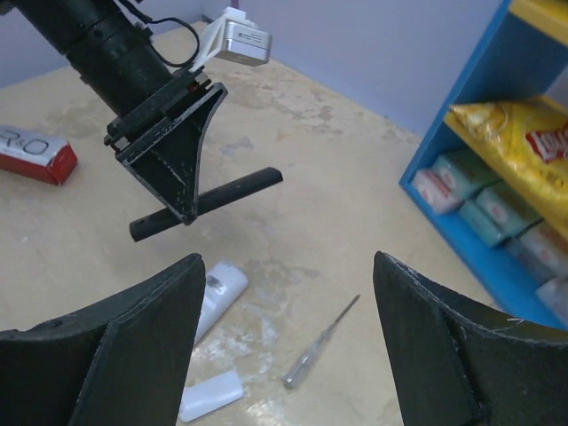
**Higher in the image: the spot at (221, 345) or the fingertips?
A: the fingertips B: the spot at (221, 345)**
A

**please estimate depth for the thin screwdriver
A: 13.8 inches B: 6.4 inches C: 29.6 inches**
A

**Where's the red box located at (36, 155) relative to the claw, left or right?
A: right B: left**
B

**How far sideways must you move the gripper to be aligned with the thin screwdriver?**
right by 0.3 inches

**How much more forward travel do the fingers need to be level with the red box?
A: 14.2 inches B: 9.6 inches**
B

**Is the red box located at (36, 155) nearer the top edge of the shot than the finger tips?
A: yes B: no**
A

